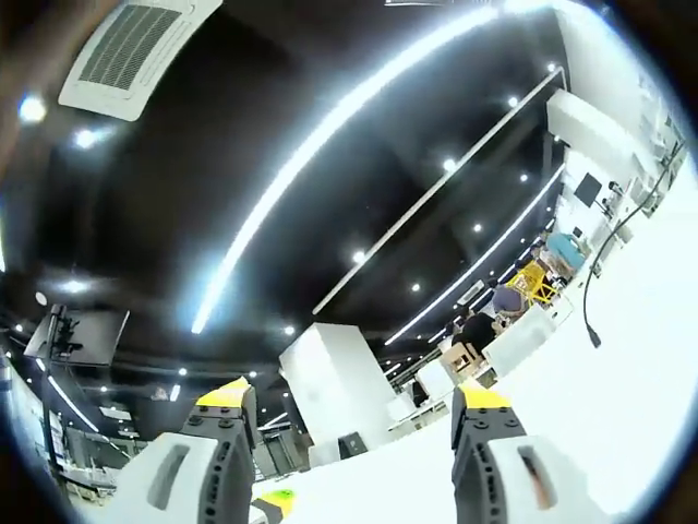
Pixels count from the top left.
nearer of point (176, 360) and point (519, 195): Point (176, 360)
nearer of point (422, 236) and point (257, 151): Point (257, 151)
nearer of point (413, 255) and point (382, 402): Point (382, 402)
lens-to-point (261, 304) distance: 3.01 meters
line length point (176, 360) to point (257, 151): 3.48 meters
